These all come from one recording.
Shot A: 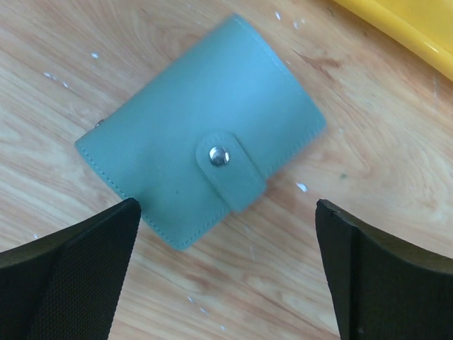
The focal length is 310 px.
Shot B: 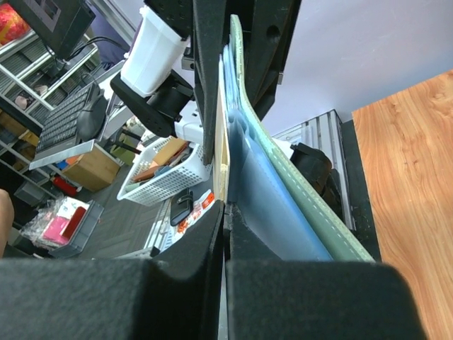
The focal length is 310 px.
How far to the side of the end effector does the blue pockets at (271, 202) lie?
right: 0.018 m
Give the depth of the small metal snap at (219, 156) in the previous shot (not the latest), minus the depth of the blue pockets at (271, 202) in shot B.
0.031 m
